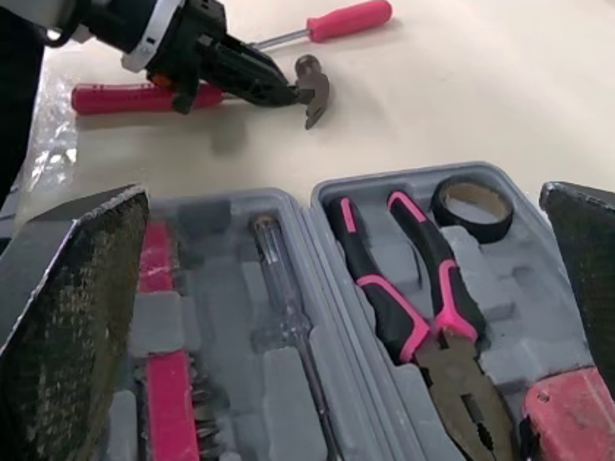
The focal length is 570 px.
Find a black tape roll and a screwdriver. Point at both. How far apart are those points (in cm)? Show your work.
Black tape roll: at (461, 189), depth ≈ 31.6 cm
Screwdriver: at (368, 15), depth ≈ 49.3 cm
Gap in the image plane ≈ 14.6 cm
Depth gap = 49.3 − 31.6 = 17.7 cm
Total distance = √(gap in the image plane² + depth gap²) = √(14.6² + 17.7²) = 22.9 cm
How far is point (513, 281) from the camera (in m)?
0.274
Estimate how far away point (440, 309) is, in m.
0.251
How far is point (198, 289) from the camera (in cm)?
26.8
